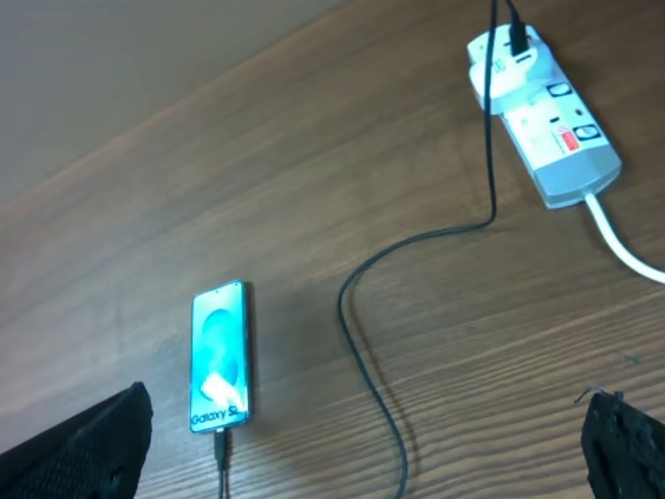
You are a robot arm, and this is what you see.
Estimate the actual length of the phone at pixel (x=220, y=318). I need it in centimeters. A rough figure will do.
Approx. 14 centimeters

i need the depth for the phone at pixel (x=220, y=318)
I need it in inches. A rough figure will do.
Approx. 18 inches

